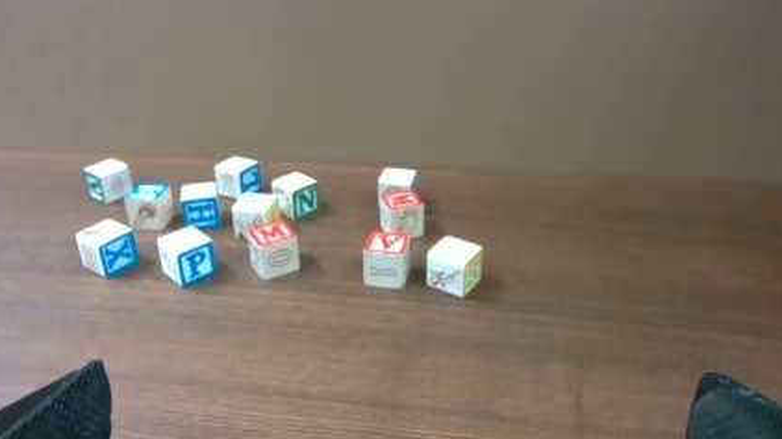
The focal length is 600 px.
Looking at the pale cube at x=388, y=245, you'd find the gripper off to the right in this shot.
To line up with the red-faced cube at x=271, y=238, the gripper should sidestep left.
